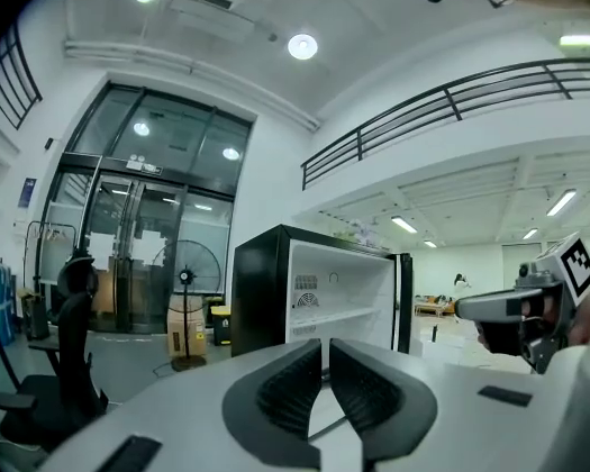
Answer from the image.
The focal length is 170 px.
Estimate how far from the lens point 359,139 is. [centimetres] roughly 255.1 centimetres
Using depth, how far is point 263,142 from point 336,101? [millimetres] roughly 1805 millimetres
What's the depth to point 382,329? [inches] roughly 17.5 inches
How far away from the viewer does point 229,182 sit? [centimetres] roughly 323.1 centimetres
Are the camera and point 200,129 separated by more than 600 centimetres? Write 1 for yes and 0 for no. 0
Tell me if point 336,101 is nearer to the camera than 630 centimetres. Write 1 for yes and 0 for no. 1
